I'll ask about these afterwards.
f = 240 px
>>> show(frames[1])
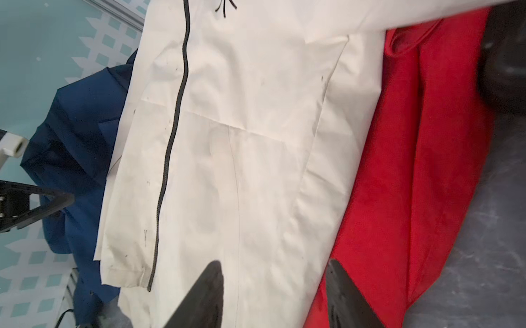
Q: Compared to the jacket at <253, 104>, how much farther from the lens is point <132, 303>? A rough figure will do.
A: With the jacket at <253, 104> set to zero depth, point <132, 303> sits at 199 millimeters.
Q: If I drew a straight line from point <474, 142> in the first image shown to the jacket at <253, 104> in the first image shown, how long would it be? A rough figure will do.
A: A straight line from point <474, 142> in the first image shown to the jacket at <253, 104> in the first image shown would be 172 millimeters long.
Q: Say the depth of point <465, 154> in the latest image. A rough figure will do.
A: Measured from the camera, point <465, 154> in the latest image is 156 millimeters away.
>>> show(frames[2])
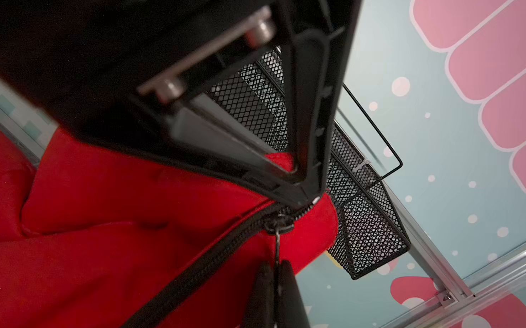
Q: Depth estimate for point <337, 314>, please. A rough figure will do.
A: The distance between the lens and point <337, 314> is 558 millimeters.
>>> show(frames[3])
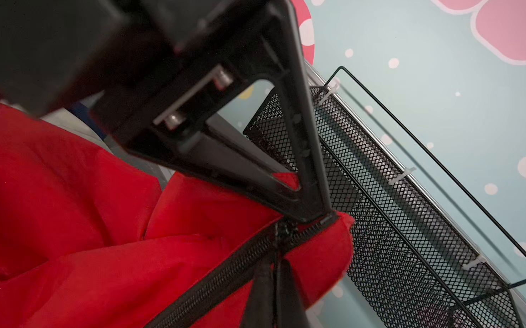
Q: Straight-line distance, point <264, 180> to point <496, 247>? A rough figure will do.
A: Point <264, 180> and point <496, 247> are 435 millimeters apart.
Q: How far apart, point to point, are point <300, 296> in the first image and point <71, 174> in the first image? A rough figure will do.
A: Measured point to point, point <300, 296> in the first image and point <71, 174> in the first image are 524 millimeters apart.
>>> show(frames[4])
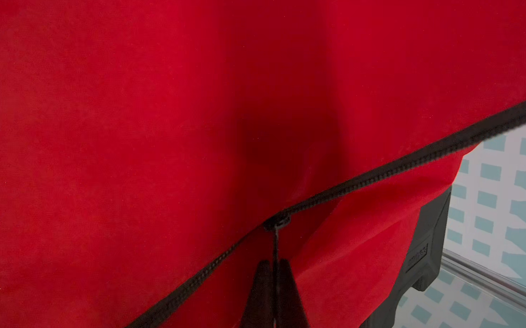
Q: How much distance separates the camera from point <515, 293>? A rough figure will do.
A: Looking through the camera, point <515, 293> is about 490 millimeters away.
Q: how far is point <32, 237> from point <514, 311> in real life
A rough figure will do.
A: As the crow flies, point <514, 311> to point <32, 237> is 749 millimeters.
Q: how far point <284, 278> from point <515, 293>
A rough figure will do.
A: Taking depth into account, point <284, 278> and point <515, 293> are 692 millimeters apart.
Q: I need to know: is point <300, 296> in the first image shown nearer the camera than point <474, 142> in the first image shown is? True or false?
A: False
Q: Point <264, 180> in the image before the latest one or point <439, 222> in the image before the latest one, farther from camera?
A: Comparing how far point <264, 180> in the image before the latest one and point <439, 222> in the image before the latest one are from the camera, the farther is point <439, 222> in the image before the latest one.
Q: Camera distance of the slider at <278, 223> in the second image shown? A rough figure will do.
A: The range from the camera to the slider at <278, 223> in the second image shown is 103 millimeters.
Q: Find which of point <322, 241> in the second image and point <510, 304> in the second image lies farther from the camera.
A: When point <322, 241> in the second image and point <510, 304> in the second image are compared by camera distance, the farther is point <510, 304> in the second image.
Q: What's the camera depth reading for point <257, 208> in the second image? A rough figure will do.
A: Point <257, 208> in the second image has a depth from the camera of 106 millimeters.
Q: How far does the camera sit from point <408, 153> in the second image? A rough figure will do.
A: Point <408, 153> in the second image sits 424 millimeters from the camera.
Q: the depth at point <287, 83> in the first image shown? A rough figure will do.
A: The depth of point <287, 83> in the first image shown is 194 millimeters.
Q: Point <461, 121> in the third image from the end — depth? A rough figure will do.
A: The depth of point <461, 121> in the third image from the end is 396 millimeters.
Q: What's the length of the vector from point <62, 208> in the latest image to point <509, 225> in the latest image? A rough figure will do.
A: The distance separating point <62, 208> in the latest image and point <509, 225> in the latest image is roughly 694 millimeters.
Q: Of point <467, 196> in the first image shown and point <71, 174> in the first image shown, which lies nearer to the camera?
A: Of point <467, 196> in the first image shown and point <71, 174> in the first image shown, the lower depth value goes to point <467, 196> in the first image shown.
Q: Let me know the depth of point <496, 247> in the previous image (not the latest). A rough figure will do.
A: Along the camera's viewing axis, point <496, 247> in the previous image (not the latest) is 345 millimeters out.
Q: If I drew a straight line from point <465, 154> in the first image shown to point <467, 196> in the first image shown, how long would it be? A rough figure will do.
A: A straight line from point <465, 154> in the first image shown to point <467, 196> in the first image shown would be 27 millimeters long.
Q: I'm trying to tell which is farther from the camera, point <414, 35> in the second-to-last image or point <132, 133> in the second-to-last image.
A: Of point <414, 35> in the second-to-last image and point <132, 133> in the second-to-last image, the more remote from the camera is point <414, 35> in the second-to-last image.
